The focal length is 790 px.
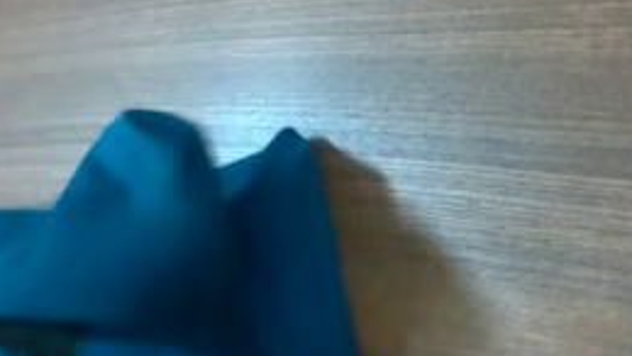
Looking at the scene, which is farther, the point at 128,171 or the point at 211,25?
the point at 211,25

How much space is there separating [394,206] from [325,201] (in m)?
0.035

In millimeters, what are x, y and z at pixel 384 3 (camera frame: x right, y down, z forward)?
(36, -91, 412)

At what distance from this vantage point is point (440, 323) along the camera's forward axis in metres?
0.358

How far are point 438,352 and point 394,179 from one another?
0.085 meters

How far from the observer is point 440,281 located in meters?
0.362

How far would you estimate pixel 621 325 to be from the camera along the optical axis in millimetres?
315

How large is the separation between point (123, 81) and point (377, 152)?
0.200 metres

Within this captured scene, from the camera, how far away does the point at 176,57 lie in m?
0.490

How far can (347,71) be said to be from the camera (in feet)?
1.364

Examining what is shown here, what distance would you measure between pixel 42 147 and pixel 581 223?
36.9 centimetres

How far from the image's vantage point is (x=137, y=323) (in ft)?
1.121

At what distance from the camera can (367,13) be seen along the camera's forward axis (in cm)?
41.7

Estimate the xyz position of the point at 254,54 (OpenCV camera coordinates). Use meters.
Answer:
(-0.035, -0.071, 0.455)

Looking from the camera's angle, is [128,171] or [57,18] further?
[57,18]

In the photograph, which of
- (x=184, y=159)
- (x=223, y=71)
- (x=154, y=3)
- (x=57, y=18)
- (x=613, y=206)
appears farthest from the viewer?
(x=57, y=18)

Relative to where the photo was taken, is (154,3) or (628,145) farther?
(154,3)

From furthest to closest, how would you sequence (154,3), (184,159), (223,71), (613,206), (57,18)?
(57,18)
(154,3)
(223,71)
(184,159)
(613,206)

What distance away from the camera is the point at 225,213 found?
1.190 ft

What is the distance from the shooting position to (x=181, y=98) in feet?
1.578

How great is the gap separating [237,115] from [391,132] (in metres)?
0.102

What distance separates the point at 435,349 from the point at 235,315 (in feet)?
0.312

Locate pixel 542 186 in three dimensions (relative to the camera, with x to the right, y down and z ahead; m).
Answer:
(0.100, 0.004, 0.345)
